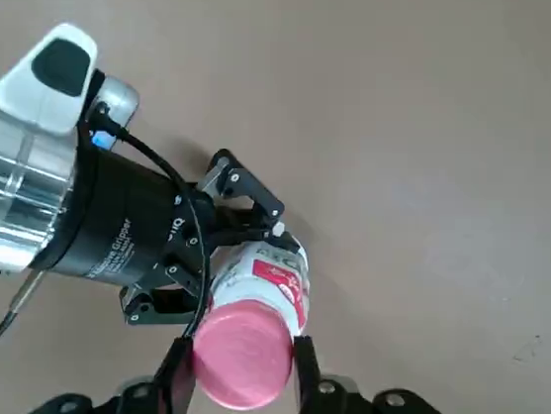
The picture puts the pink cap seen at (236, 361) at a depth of 14.6 centimeters.
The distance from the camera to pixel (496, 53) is 34.9 centimeters.
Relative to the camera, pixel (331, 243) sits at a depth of 36.1 centimeters.
